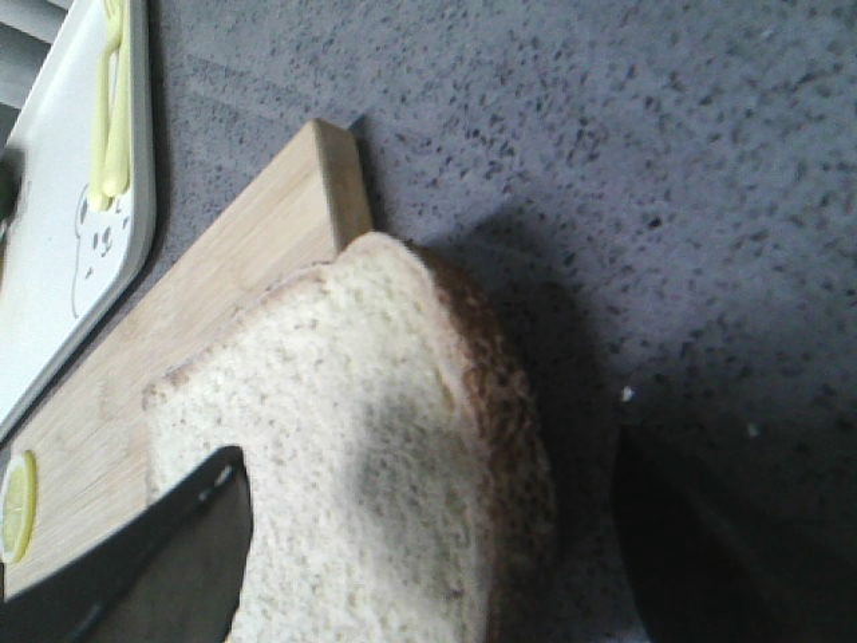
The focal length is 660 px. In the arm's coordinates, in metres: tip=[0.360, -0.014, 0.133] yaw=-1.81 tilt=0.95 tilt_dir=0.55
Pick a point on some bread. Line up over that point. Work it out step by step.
Bread: pixel (370, 391)
Where the gripper would land: (455, 486)
Error right in the picture ~ -0.022 m
Error up in the picture ~ 0.019 m
Picture right, in the arm's axes = (cos(yaw), sin(yaw)) = (cos(-1.81), sin(-1.81)) = (-0.237, -0.972)
Picture up, in the arm's axes = (-sin(yaw), cos(yaw)) = (0.972, -0.237)
Move = error right * picture right + error up * picture up = -0.022 * (-0.237, -0.972) + 0.019 * (0.972, -0.237) = (0.024, 0.017) m
Target = tip + move = (0.360, -0.014) + (0.024, 0.017) = (0.384, 0.003) m
Length of the move = sqrt(0.024**2 + 0.017**2) = 0.029 m
Lined up before the move (within 0.02 m)? 0.029 >= 0.02, so no
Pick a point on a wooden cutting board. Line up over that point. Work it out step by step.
Wooden cutting board: pixel (304, 208)
Where the gripper would land: (455, 486)
Error right in the picture ~ -0.074 m
Error up in the picture ~ 0.082 m
Picture right, in the arm's axes = (cos(yaw), sin(yaw)) = (cos(-1.81), sin(-1.81)) = (-0.237, -0.972)
Picture up, in the arm's axes = (-sin(yaw), cos(yaw)) = (0.972, -0.237)
Move = error right * picture right + error up * picture up = -0.074 * (-0.237, -0.972) + 0.082 * (0.972, -0.237) = (0.097, 0.052) m
Target = tip + move = (0.360, -0.014) + (0.097, 0.052) = (0.457, 0.038) m
Length of the move = sqrt(0.097**2 + 0.052**2) = 0.110 m
Lined up before the move (within 0.02 m)? 0.110 >= 0.02, so no
